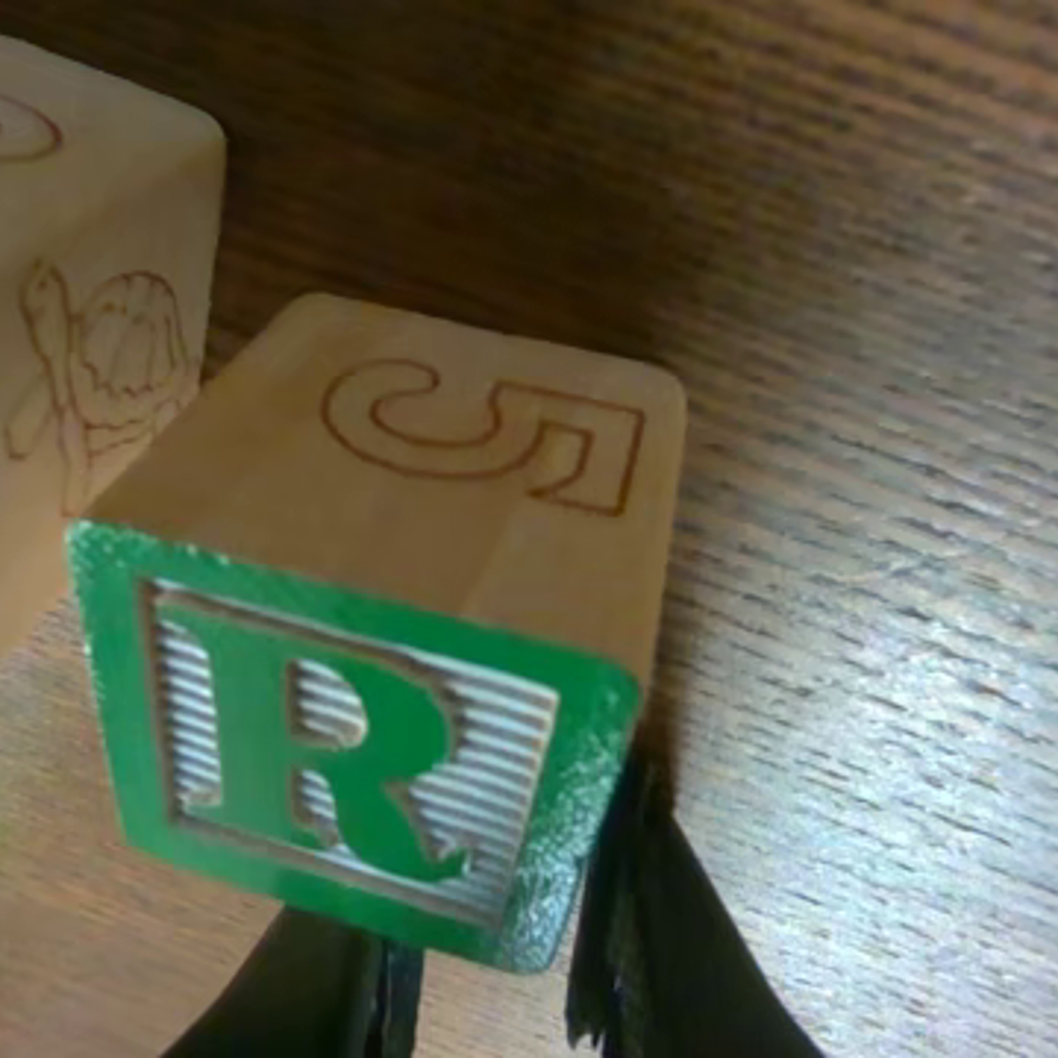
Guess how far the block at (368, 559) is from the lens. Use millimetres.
Approximately 49 mm.

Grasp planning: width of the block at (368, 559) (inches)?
1.2 in or so.

